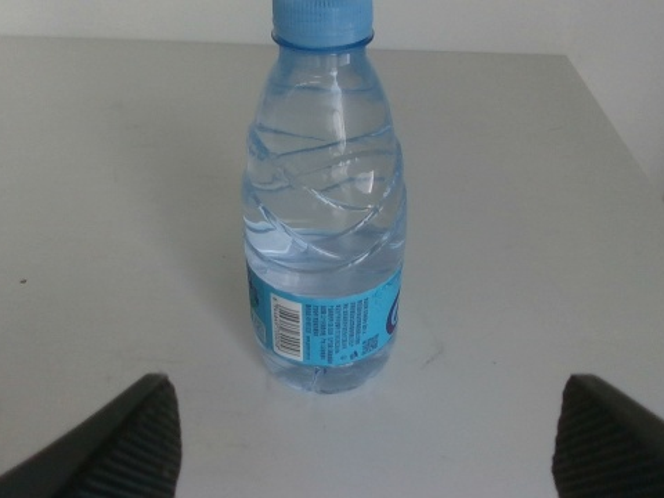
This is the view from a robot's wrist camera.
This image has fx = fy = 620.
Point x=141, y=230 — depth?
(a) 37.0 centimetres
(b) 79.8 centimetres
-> a
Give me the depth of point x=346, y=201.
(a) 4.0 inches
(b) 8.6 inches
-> b
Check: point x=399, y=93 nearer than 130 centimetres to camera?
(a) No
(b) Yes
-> b
